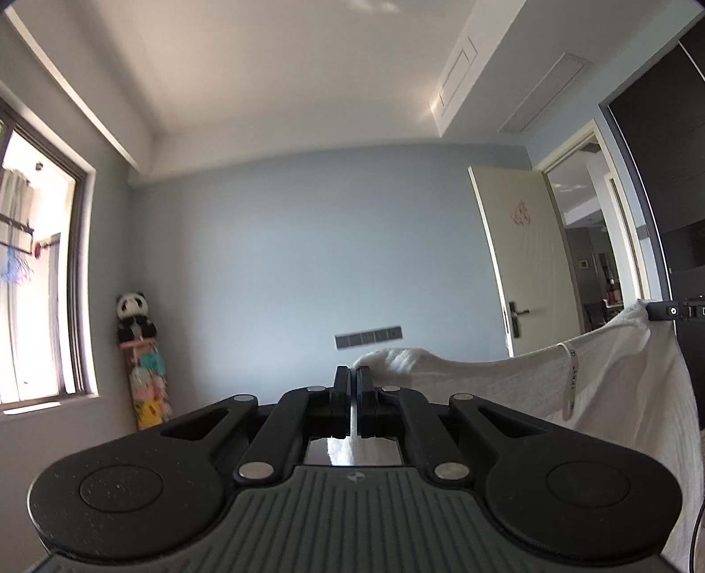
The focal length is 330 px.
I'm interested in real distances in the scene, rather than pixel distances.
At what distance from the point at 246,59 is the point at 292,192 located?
39.51 inches

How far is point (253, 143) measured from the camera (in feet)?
7.272

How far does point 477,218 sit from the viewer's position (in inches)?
92.08

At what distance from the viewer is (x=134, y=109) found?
173.5 cm

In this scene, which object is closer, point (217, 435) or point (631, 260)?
point (217, 435)

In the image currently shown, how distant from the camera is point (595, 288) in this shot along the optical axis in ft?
12.187

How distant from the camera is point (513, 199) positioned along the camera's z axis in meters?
2.317

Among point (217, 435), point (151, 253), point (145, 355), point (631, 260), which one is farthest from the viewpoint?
point (631, 260)

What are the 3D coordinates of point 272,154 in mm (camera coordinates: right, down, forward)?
(-586, -972, 2270)

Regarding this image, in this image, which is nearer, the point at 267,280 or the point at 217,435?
the point at 217,435

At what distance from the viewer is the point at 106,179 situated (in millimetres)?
1757

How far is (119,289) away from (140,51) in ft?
5.128

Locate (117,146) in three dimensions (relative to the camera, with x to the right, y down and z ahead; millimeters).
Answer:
(-1517, -918, 1613)

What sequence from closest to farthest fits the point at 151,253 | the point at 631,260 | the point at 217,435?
the point at 217,435 < the point at 151,253 < the point at 631,260

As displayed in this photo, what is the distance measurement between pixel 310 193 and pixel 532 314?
1.811 meters

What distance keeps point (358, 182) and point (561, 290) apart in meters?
1.761

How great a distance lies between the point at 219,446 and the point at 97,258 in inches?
88.49

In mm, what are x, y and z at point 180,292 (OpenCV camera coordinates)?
(-1178, 32, 2073)

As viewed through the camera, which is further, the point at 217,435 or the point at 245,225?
the point at 245,225

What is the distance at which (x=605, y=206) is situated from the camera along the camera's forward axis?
2.621 meters

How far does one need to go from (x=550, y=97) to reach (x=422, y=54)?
3.201 feet

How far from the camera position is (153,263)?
2.079 metres

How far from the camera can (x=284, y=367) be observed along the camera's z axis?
81.52 inches
